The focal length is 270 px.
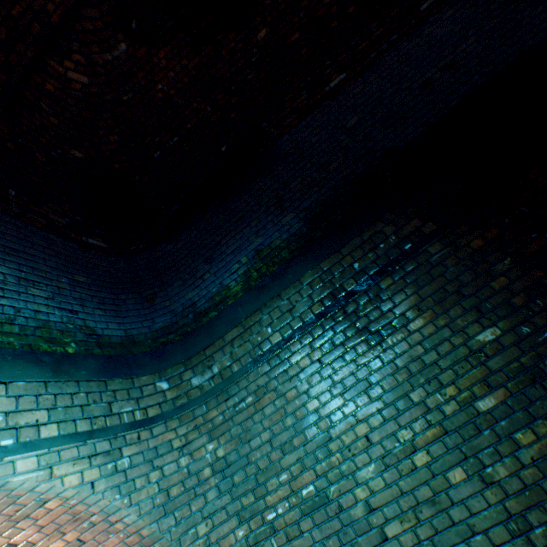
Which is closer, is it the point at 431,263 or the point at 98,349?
the point at 431,263

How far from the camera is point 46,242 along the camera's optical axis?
3199mm

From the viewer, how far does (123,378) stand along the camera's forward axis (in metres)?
2.89

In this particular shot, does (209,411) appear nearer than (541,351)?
No

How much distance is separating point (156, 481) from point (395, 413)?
222 centimetres

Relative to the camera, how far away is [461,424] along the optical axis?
7.02 ft

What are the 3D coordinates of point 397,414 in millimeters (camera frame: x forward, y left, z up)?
(2330, -1052, -1198)

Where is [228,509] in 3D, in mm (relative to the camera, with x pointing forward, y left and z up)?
(2529, 415, -2185)

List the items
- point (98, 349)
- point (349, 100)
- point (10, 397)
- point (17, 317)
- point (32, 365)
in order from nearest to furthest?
point (10, 397) < point (32, 365) < point (17, 317) < point (98, 349) < point (349, 100)

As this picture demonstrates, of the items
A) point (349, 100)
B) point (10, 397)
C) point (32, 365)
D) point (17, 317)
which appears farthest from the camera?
point (349, 100)

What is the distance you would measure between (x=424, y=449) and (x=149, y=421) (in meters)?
2.53

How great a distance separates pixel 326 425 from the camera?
252 centimetres

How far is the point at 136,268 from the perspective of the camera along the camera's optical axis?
399 centimetres

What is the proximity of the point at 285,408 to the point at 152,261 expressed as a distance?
2.80m

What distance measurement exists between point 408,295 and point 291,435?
5.70 ft

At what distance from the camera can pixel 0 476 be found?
1.72m

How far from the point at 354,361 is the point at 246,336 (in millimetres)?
1213

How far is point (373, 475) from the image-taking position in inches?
89.0

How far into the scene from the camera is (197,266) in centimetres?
379

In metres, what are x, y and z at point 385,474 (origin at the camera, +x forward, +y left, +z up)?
(2.23, -0.92, -1.64)

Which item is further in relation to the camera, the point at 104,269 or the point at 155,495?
the point at 104,269

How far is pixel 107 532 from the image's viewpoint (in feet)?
7.36

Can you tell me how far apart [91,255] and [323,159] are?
3.33m
